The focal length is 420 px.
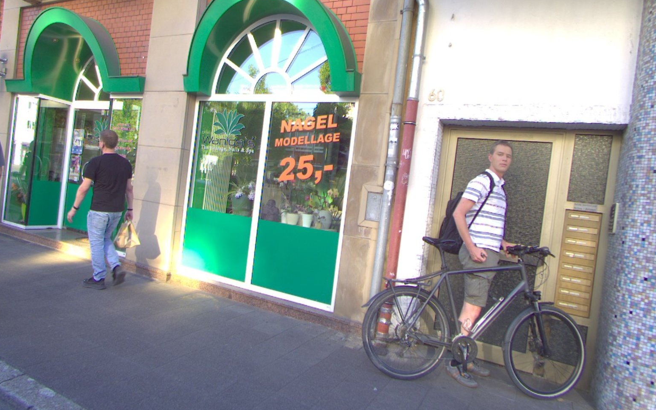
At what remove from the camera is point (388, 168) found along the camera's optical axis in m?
4.24

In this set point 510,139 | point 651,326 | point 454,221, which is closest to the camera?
point 651,326

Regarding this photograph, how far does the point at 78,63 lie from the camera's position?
282 inches

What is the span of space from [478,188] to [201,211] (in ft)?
11.3

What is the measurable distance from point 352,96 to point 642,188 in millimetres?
2592

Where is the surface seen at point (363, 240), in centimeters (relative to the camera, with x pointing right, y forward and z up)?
(36, 435, -36)

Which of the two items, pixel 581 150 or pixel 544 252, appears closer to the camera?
pixel 544 252

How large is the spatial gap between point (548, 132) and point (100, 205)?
4653 mm

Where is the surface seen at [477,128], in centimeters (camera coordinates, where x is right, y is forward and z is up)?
(149, 427, 74)

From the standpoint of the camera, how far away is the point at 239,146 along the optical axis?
5154 millimetres

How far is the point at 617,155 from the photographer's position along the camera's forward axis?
12.3 feet

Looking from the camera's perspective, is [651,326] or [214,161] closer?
[651,326]

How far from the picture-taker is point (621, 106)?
11.6 feet

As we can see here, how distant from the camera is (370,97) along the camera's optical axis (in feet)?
14.3

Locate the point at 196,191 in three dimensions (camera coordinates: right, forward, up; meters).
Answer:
(-1.79, 5.60, 0.18)

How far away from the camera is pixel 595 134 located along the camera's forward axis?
383 centimetres

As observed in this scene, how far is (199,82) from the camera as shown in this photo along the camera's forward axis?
16.9ft

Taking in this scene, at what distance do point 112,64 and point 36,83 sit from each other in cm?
200

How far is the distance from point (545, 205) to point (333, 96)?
236 cm

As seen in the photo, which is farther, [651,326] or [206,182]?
[206,182]

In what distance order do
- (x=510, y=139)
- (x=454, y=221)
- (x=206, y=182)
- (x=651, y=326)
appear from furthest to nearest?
(x=206, y=182) → (x=510, y=139) → (x=454, y=221) → (x=651, y=326)

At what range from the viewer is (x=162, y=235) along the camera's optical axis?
544cm

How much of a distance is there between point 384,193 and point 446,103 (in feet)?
3.36
